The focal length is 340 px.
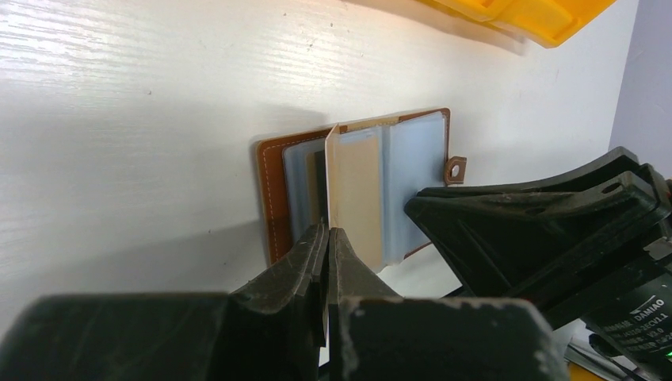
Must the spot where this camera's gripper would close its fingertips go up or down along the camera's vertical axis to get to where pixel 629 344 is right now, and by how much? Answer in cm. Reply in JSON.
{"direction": "down", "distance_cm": 5.8}

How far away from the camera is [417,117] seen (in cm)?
23.1

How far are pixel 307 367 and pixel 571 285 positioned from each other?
0.15 m

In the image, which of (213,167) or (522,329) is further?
(213,167)

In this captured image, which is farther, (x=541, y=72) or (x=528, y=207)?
(x=541, y=72)

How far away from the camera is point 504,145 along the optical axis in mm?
333

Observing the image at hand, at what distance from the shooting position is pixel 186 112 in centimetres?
13.9

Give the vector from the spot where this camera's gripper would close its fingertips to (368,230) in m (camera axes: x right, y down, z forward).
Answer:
(0.022, 0.006, 0.066)

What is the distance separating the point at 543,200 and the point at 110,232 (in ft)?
0.67

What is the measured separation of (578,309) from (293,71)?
18.0 centimetres

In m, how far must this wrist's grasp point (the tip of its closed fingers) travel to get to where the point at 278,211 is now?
0.04

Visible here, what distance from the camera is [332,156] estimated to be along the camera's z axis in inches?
7.10

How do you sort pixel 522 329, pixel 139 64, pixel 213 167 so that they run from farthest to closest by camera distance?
pixel 213 167 > pixel 139 64 > pixel 522 329

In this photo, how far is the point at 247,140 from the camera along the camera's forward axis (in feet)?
0.52

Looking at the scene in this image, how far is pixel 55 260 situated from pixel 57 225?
0.043 feet

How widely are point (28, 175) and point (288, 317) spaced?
112mm

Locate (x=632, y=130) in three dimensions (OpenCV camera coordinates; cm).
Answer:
(51.5, -11.3, 59.9)

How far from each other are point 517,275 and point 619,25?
52.8cm

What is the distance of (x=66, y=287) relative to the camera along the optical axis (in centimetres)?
12.4

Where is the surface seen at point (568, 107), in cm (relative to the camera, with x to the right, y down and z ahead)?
(28.8, -11.0, 43.0)

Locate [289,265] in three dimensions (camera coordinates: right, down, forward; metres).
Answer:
(-0.014, 0.020, 0.096)

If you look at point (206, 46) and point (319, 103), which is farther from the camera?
point (319, 103)

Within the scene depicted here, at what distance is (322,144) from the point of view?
0.18 metres

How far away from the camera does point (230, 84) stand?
0.486 feet

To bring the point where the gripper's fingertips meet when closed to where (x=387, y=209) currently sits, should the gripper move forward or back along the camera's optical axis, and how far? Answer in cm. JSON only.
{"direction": "forward", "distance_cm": 7.5}

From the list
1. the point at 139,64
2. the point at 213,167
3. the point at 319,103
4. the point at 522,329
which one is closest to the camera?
the point at 522,329

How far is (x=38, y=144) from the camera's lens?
111 mm
